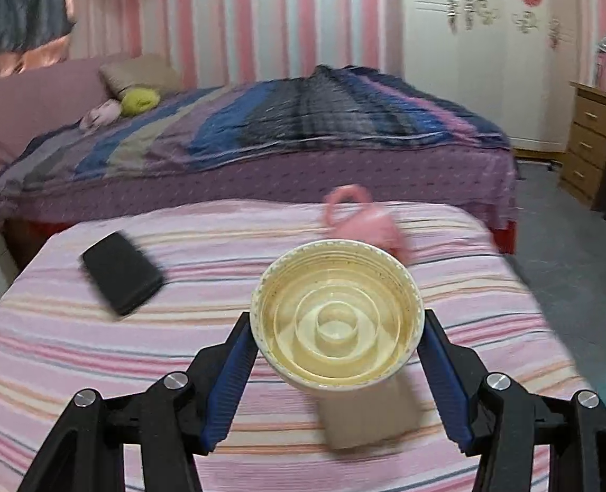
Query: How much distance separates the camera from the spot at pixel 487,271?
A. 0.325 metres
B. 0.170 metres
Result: A
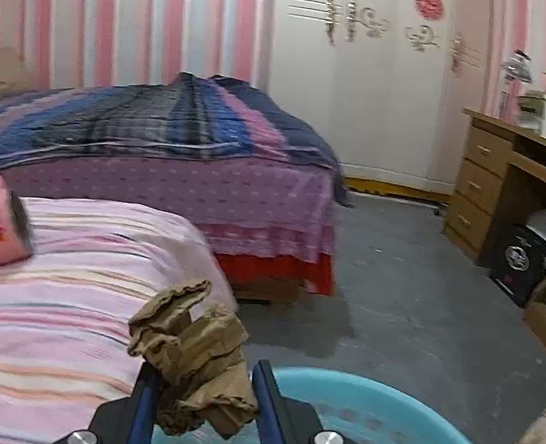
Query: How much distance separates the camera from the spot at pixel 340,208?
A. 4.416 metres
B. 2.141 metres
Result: B
